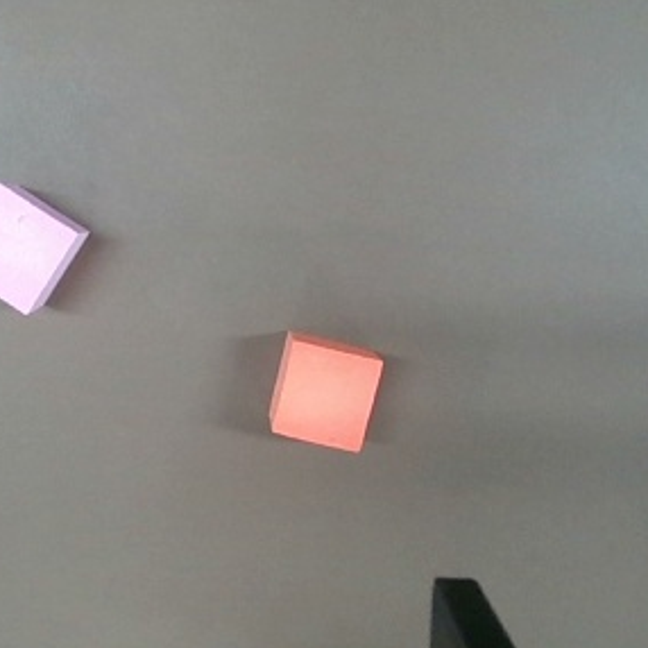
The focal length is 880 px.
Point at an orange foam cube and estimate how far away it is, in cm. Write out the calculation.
Pixel: (327, 379)
Edge pixels: (313, 443), (336, 344)
Span in the image = √((336 - 313)² + (443 - 344)²) = 102 px
Real span ≈ 6.6 cm
Depth = focal length · real span / span in the image = 880 · 6.6 / 102 = 56.9 cm
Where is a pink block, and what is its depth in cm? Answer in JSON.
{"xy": [21, 243], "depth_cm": 55.8}
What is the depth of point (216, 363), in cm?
62.4
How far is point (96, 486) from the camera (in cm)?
63.0
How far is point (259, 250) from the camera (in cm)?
61.7
